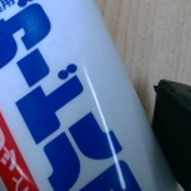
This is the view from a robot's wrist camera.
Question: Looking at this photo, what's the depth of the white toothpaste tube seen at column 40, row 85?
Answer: 71 mm

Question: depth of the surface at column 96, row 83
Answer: 75 mm

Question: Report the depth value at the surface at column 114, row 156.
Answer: 80 mm

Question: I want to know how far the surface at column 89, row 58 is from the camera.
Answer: 75 mm

